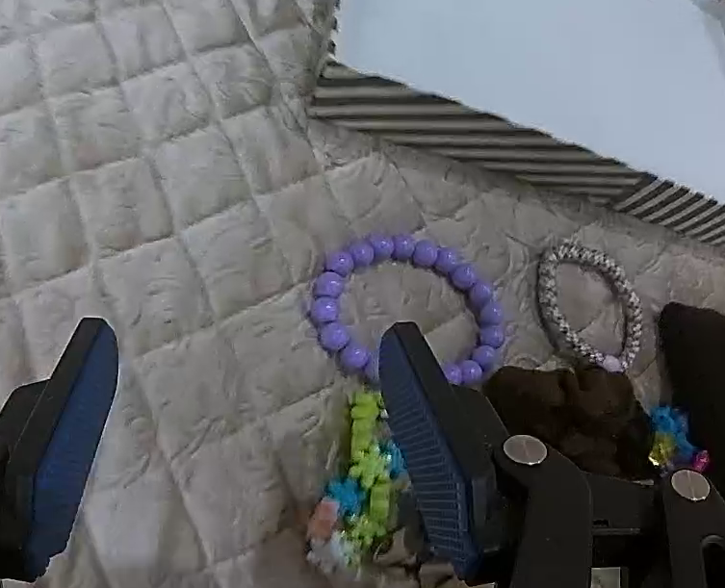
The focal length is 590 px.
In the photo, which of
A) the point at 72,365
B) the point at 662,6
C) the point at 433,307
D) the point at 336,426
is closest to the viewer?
the point at 72,365

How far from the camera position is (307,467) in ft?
0.604

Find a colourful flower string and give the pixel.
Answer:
(365, 449)

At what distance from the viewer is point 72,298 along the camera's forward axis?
0.176 m

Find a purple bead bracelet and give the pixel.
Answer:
(388, 246)

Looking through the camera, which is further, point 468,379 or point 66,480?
point 468,379

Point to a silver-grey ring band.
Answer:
[550, 295]

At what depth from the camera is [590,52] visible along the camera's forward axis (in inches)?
11.84

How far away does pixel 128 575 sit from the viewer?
0.157 m

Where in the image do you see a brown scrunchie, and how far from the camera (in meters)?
(571, 402), 0.176 meters

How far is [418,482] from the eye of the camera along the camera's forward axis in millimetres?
100

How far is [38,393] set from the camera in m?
0.086

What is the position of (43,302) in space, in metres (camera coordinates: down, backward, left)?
(0.005, -0.172, 0.101)

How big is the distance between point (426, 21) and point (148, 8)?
0.430ft

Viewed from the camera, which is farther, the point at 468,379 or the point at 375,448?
the point at 468,379

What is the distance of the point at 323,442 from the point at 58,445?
0.118 m

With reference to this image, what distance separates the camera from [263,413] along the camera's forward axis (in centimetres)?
18.5

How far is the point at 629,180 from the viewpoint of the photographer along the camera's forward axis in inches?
9.36

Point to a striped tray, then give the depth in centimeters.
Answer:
(484, 134), 22.2 centimeters

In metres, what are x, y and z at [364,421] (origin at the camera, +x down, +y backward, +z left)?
(0.041, -0.186, -0.002)

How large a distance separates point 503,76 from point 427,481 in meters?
0.226

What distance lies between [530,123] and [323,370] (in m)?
0.154
